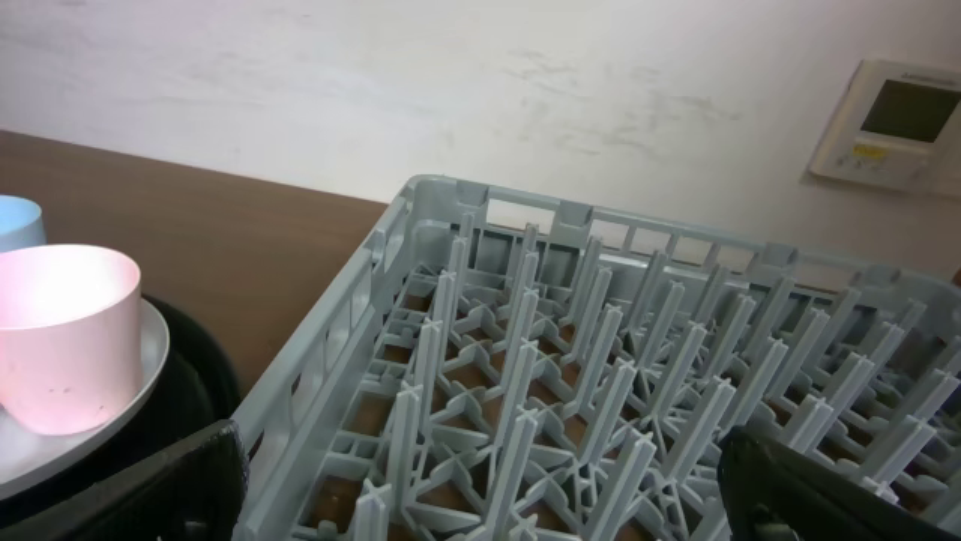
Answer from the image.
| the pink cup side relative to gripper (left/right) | Left |
